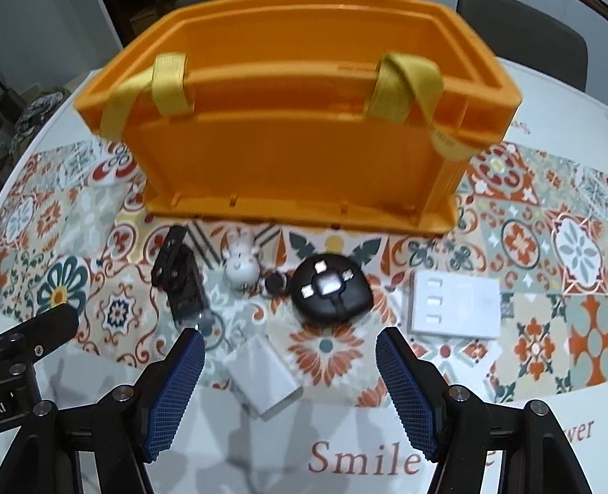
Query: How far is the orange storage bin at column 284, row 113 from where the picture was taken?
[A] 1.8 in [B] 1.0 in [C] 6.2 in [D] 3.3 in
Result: [C]
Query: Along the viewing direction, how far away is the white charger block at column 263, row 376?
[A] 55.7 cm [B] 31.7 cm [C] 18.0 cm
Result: [C]
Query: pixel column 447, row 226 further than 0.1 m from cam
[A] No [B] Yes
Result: [B]
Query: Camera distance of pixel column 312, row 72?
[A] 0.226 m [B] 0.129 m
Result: [B]
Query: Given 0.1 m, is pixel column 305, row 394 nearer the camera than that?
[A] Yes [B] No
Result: [B]
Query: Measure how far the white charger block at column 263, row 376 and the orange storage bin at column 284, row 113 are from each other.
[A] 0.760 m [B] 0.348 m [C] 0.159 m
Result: [C]
